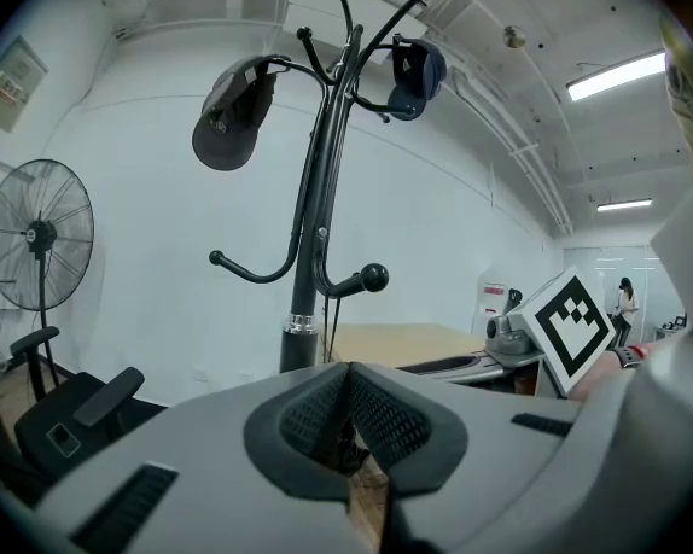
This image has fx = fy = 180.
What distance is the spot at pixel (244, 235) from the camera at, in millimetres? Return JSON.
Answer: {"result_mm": 942}
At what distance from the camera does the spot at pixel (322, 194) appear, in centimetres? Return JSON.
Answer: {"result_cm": 23.3}
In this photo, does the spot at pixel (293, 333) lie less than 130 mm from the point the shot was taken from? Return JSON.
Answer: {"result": false}
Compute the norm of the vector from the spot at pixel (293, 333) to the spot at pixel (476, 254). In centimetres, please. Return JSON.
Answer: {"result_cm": 202.1}
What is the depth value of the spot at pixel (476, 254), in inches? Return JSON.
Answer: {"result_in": 64.9}
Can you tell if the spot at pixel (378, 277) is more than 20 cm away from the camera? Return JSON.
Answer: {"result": false}
